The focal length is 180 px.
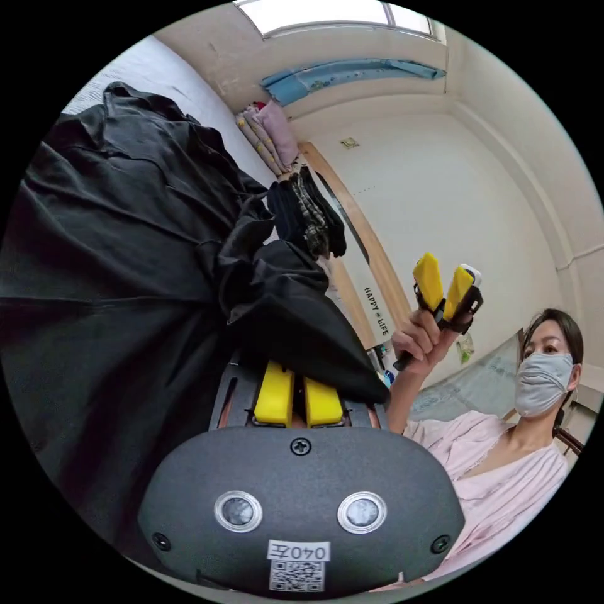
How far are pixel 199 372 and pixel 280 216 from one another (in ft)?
2.615

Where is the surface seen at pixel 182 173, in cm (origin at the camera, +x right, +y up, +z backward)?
(-21.8, 23.7, -21.2)

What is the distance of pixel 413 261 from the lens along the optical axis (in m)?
1.421

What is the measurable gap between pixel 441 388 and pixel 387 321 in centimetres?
101.3

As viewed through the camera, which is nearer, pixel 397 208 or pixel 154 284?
pixel 154 284

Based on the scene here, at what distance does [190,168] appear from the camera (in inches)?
8.87

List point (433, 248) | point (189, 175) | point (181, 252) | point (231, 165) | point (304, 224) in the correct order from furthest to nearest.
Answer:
point (433, 248) > point (304, 224) > point (231, 165) > point (189, 175) > point (181, 252)

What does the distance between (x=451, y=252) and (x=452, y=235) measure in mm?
199

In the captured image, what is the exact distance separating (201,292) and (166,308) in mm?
52

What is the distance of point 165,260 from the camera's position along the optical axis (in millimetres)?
159

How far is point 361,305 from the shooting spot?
1450 millimetres

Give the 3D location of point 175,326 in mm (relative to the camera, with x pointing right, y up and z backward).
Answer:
(-131, -19, -150)

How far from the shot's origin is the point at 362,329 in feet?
4.703

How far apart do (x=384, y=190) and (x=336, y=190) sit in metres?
0.507

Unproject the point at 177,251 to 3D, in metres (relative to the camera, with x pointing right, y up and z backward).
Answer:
(-0.158, 0.069, -0.176)

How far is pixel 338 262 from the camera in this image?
1.500 metres

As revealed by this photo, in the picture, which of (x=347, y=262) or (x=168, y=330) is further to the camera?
(x=347, y=262)

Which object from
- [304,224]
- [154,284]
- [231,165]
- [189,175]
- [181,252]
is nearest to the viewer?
[154,284]

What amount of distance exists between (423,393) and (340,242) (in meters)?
1.724

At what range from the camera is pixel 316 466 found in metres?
0.038

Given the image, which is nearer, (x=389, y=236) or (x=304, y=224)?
(x=304, y=224)

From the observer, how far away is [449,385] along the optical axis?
1374 millimetres

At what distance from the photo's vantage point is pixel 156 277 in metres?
0.142
